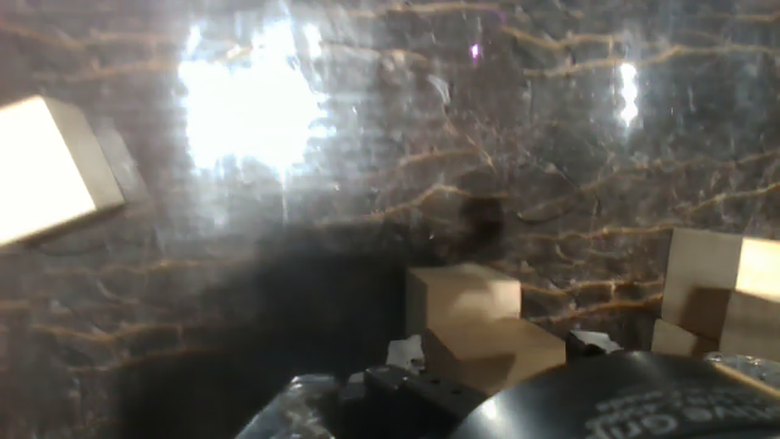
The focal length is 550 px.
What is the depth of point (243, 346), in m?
0.305
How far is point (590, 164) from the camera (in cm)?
33.8
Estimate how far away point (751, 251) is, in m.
0.302
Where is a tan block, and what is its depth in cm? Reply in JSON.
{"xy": [461, 294], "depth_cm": 27.4}
